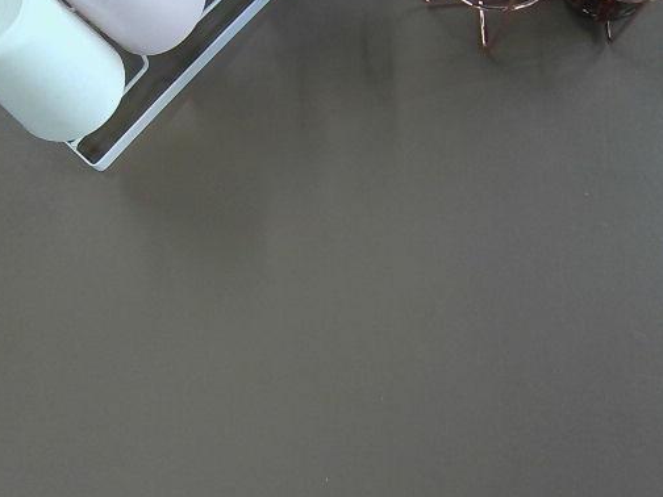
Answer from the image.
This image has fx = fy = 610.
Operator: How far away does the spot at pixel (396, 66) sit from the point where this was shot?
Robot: around 0.458 metres
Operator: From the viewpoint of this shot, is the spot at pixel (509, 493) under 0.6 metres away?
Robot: yes
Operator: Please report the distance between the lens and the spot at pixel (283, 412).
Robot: around 0.422 metres
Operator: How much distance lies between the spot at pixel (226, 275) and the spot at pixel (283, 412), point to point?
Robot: around 0.104 metres
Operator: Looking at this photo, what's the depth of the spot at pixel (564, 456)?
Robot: around 0.414 metres
